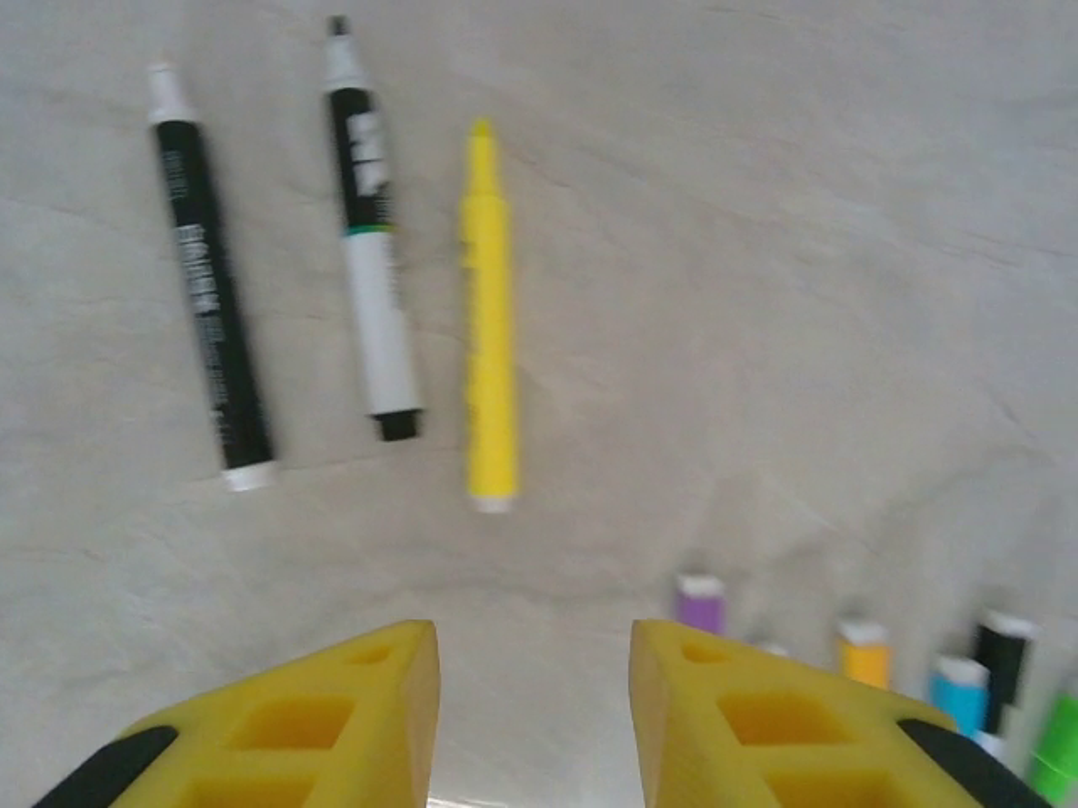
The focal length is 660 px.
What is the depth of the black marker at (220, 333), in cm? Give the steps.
Physical size ≈ 13.7 cm
Edge pixels: (164, 63), (253, 488)
Size in pixels = sqrt((253 - 164)^2 + (488 - 63)^2) = 434 px
Depth = focal length * physical size / size in pixels = 660 * 13.7 / 434 = 20.8 cm
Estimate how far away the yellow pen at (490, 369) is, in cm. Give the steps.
Physical size ≈ 12.3 cm
Edge pixels: (484, 120), (494, 512)
Size in pixels = sqrt((494 - 484)^2 + (512 - 120)^2) = 392 px
Depth = focal length * physical size / size in pixels = 660 * 12.3 / 392 = 20.7 cm
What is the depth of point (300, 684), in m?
0.07
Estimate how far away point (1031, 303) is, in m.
0.23
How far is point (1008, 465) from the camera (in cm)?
23.0
